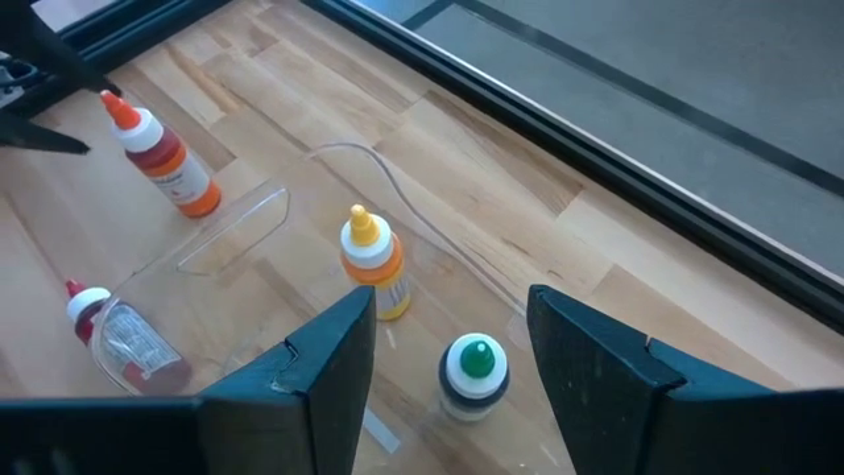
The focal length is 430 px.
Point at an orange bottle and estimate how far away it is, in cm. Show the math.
Position in the image: (160, 153)
Edges: (100, 93), (213, 209)
Size in pixels = √((213 − 100)² + (209 − 93)²) = 162 px
Actual size ≈ 11.5 cm
Distance = focal length × actual size / size in pixels = 430 × 11.5 / 162 = 30.5 cm
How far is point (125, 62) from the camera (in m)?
0.46
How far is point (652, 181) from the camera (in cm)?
33.4
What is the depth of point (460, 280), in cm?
31.8
